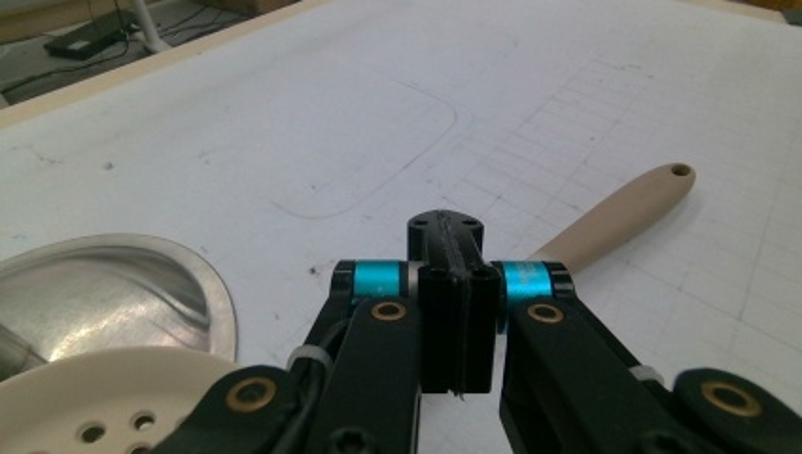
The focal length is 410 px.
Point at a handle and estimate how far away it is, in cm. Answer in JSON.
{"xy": [638, 203], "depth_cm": 20.0}
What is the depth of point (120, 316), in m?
0.167
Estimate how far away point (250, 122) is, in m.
0.275
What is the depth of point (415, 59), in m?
0.337
